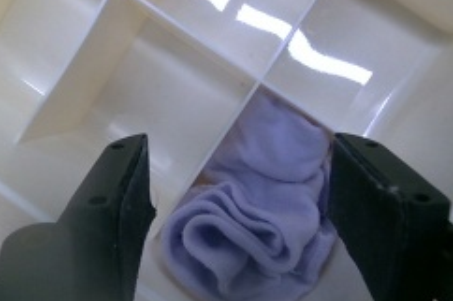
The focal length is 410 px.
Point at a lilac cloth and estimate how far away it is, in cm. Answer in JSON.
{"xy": [248, 234], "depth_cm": 12.9}
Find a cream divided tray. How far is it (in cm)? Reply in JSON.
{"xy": [43, 34], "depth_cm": 18.7}
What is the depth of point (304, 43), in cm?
17.5
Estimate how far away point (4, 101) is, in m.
0.168
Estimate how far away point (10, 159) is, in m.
0.127
